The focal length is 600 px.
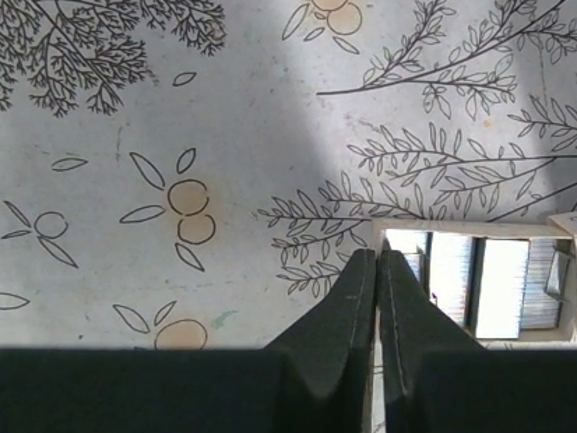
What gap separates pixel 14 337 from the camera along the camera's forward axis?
0.156 meters

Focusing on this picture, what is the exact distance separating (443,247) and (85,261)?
3.44 inches

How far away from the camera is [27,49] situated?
0.143 m

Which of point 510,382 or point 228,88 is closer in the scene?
point 510,382

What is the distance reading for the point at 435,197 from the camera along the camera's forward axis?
0.157 meters

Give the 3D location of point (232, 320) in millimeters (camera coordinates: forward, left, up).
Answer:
(160, 13, -26)

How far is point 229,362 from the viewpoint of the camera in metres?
0.035

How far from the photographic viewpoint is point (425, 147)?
15.4cm

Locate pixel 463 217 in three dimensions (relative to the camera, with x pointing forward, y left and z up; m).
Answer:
(0.159, -0.048, 0.000)

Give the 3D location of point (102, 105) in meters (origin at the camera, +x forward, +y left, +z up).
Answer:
(0.147, 0.042, 0.026)

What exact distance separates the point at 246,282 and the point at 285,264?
1.1 cm

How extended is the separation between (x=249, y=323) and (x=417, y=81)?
0.076 m

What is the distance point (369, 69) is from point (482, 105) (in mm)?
32

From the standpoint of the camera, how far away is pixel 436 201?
158 millimetres

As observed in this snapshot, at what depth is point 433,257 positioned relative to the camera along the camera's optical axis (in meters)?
0.152

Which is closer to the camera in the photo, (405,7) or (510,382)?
(510,382)

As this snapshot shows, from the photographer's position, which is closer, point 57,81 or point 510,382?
point 510,382

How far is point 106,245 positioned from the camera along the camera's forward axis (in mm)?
153

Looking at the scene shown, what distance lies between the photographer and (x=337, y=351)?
0.273 feet

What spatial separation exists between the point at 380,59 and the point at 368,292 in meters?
0.067

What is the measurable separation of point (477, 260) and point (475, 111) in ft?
0.130
